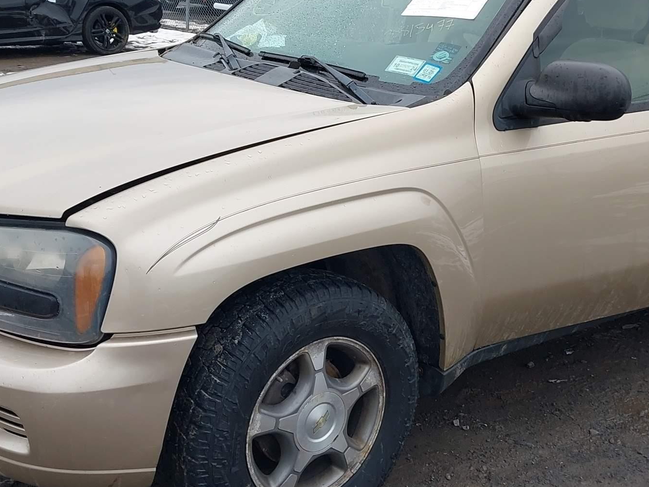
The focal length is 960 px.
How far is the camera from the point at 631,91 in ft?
10.8

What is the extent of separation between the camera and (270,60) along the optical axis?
3471 millimetres

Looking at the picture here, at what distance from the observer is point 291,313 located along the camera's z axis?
2610 mm

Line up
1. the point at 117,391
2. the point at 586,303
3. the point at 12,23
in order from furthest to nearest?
1. the point at 12,23
2. the point at 586,303
3. the point at 117,391

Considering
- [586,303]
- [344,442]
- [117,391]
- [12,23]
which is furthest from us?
[12,23]

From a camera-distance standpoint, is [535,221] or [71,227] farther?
[535,221]

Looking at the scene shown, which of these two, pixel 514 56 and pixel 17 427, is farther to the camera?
pixel 514 56

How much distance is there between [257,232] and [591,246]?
1.34 metres

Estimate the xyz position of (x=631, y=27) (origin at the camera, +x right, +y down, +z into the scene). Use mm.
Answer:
(1118, -784, 3425)

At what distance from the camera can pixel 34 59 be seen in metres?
13.0

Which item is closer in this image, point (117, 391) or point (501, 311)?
point (117, 391)

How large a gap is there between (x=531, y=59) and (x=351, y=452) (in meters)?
1.37

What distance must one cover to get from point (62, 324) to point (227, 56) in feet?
5.06

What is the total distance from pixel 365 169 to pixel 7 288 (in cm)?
101

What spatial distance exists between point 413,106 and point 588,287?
39.0 inches

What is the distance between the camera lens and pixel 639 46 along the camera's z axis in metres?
3.44

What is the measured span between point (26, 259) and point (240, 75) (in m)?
1.21

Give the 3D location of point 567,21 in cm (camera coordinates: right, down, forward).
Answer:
(82, -75, 321)

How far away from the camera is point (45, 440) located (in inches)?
94.5

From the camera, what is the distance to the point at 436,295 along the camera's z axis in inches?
117

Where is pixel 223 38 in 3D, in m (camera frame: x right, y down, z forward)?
(-0.41, -0.82, 3.87)

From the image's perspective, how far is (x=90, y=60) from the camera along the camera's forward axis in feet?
13.2

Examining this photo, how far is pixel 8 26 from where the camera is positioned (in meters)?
12.7
